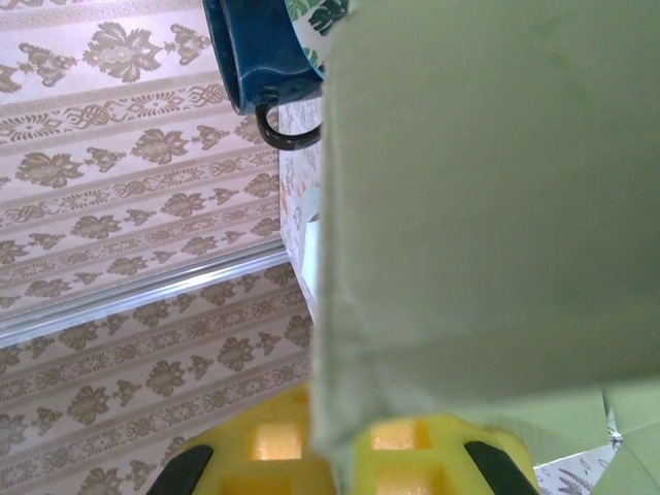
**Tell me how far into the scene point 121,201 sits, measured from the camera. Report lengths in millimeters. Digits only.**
591

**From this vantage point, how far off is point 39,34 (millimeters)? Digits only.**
362

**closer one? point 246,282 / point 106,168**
point 106,168

